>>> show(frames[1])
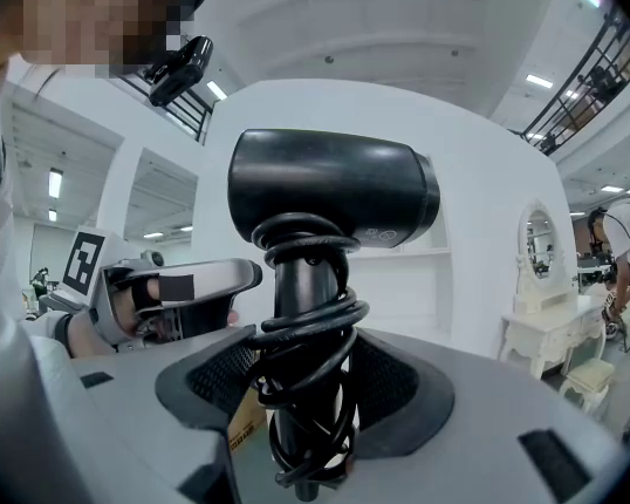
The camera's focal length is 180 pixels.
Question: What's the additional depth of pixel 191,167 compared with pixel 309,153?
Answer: roughly 162.0 cm

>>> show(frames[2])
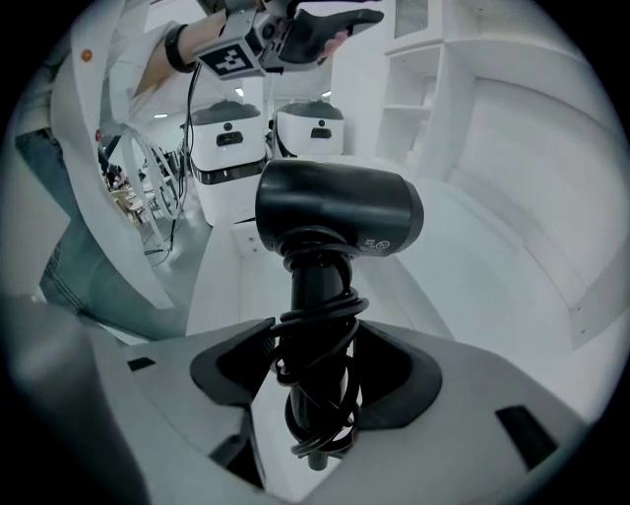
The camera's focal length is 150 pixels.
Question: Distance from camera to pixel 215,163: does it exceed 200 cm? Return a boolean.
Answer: false

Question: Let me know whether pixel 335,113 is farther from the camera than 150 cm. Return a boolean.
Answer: false

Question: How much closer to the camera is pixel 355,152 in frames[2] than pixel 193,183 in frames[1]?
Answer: 93.0 cm

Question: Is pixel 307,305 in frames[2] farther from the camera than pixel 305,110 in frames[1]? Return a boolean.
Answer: false

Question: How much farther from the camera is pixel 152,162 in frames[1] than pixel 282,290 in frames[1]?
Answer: roughly 128.4 cm

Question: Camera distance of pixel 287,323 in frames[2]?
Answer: roughly 9.0 cm

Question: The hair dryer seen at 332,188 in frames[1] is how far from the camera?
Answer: roughly 9.8 cm

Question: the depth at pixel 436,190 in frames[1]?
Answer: roughly 10.5 cm

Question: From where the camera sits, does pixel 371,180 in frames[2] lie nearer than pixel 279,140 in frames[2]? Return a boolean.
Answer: true

